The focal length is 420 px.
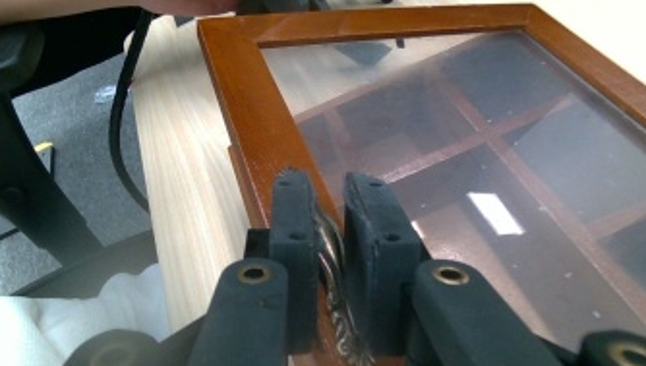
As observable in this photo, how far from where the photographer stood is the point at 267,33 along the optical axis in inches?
8.82

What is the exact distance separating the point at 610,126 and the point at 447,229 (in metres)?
0.125

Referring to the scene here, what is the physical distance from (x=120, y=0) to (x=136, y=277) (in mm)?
240

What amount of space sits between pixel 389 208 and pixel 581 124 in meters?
0.187

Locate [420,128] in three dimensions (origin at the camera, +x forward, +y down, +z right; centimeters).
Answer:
(20.7, -2.6, 4.7)

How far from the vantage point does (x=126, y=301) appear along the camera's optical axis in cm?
34.9

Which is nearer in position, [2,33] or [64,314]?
[2,33]

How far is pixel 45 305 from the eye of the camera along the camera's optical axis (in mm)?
365

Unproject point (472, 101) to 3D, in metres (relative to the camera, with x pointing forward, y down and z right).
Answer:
(0.228, -0.043, 0.078)

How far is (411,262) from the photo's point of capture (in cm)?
7.9

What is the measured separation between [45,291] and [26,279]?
33.43 inches

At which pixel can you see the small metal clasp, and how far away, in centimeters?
[335, 285], 10.0 centimeters

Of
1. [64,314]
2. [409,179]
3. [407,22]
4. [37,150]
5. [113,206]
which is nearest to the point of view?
[409,179]

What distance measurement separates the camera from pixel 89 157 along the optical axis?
1.341 meters

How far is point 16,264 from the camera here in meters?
1.142

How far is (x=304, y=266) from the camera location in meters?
0.080

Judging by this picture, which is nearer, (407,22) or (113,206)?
(407,22)

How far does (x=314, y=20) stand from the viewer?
24.1 centimetres
